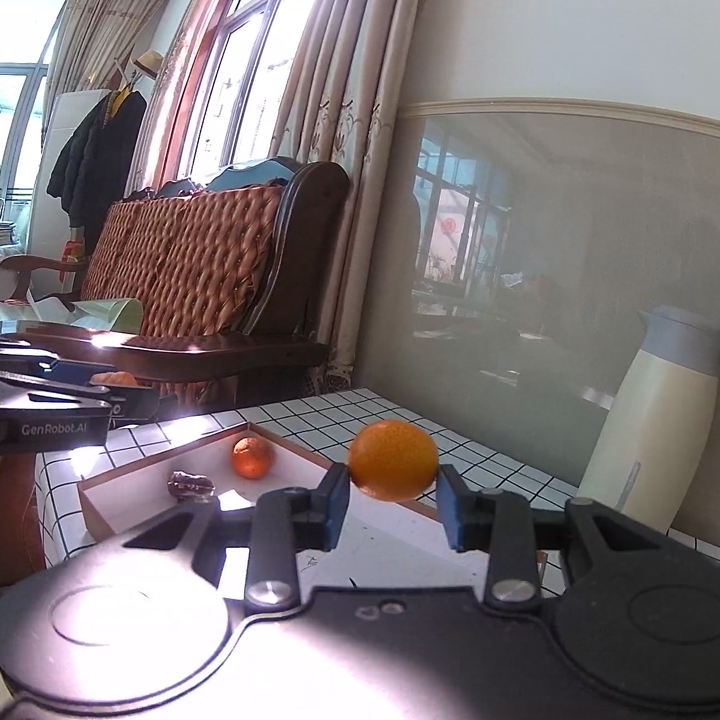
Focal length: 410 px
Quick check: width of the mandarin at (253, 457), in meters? 0.05
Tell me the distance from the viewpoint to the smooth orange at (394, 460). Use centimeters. 14
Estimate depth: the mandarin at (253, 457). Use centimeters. 39
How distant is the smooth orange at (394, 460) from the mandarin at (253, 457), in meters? 0.30
